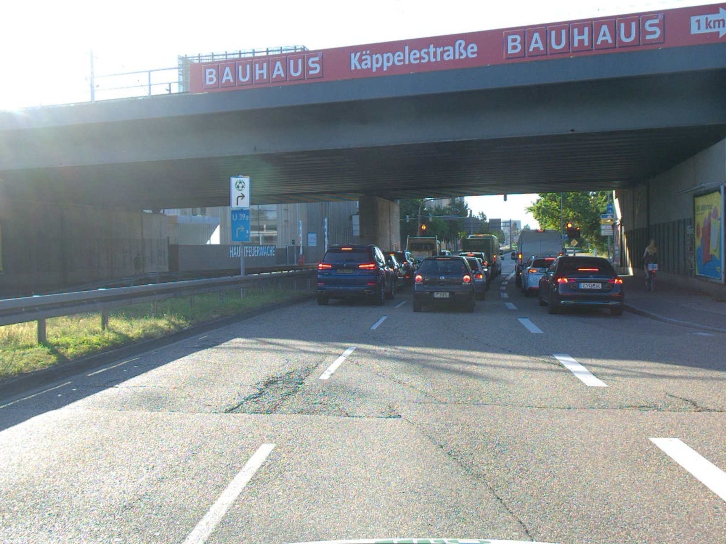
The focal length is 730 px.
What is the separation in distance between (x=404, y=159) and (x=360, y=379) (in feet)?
70.0

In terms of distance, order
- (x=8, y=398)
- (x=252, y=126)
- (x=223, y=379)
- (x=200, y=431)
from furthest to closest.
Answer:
(x=252, y=126)
(x=223, y=379)
(x=8, y=398)
(x=200, y=431)

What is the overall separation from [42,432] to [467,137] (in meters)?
19.7

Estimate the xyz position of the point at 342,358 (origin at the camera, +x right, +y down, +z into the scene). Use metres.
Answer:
(-0.30, 1.18, 10.54)

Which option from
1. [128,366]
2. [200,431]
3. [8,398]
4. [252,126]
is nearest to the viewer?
[200,431]

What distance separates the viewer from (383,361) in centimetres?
1041

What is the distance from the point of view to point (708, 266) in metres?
22.8

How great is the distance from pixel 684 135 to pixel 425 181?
1704 cm

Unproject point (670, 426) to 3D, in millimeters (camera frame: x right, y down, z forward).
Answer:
(2754, 1318, 6449)

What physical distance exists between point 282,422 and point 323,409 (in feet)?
2.41

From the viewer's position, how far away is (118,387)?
844cm

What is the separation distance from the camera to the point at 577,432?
20.8 ft

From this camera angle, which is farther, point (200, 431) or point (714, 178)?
point (714, 178)

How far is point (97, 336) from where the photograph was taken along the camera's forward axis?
36.9ft

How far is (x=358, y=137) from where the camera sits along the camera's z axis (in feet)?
84.6

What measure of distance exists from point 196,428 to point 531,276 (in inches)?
820

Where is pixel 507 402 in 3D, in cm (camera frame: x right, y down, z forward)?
(152, 130, 762)

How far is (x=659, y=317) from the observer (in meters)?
17.7

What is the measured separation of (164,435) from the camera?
6.22 metres

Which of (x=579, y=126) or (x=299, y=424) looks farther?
(x=579, y=126)

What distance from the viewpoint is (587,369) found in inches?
381

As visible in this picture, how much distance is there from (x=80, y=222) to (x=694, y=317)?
41.6 meters

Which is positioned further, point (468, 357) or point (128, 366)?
point (468, 357)
